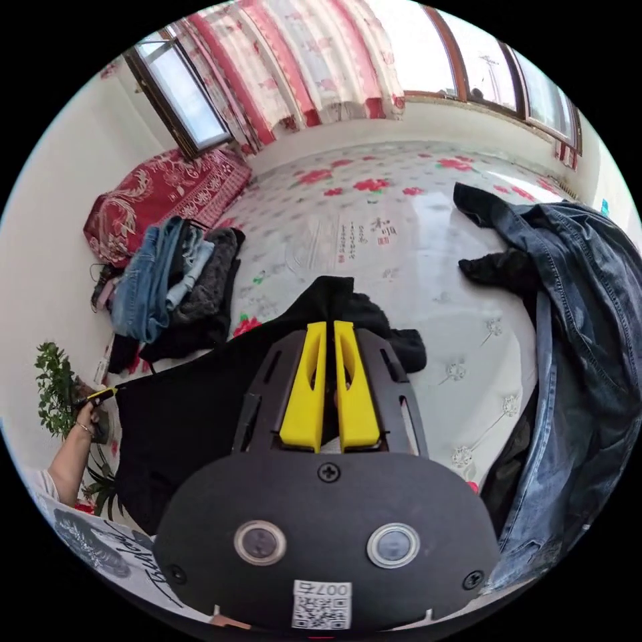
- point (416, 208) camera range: 0.552 m
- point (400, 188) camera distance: 0.646 m
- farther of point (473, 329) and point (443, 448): Point (473, 329)
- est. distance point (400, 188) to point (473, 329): 0.697 m
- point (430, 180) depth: 0.633 m
